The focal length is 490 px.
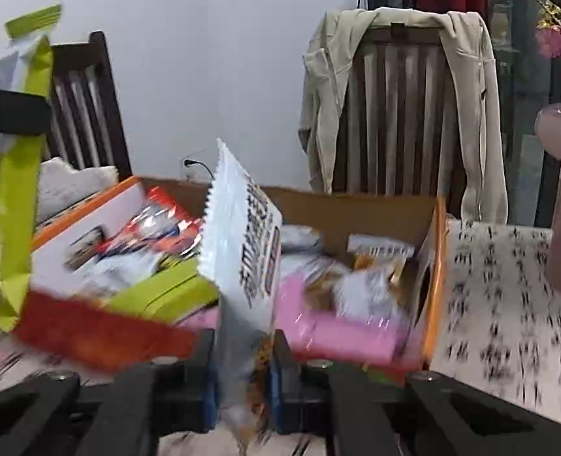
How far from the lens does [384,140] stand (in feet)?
4.131

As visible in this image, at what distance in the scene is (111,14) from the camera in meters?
1.186

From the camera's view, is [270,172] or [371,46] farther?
[270,172]

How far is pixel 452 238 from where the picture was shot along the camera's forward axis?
49.8cm

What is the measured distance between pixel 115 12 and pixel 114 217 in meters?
0.973

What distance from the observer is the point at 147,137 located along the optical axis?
1.422 metres

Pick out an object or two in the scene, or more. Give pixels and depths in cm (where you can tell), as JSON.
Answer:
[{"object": "silver-white sachet", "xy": [243, 265]}, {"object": "orange-edged cardboard box", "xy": [435, 272], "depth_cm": 31.0}]

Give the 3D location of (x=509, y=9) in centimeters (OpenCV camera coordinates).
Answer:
(111.0, -103.0, 196.7)

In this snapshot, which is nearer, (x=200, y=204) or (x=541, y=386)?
(x=541, y=386)

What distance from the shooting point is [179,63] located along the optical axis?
1.540m

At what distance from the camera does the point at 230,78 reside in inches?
70.25

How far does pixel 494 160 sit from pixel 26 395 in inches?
49.20

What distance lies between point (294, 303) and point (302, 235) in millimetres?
114

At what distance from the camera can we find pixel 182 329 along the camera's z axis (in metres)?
0.272

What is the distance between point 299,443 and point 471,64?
1050 millimetres

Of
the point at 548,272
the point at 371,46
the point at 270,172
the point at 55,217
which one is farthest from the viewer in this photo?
the point at 270,172

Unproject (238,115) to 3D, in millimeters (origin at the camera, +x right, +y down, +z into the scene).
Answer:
(-161, -433, 1843)

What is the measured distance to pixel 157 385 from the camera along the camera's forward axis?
87mm
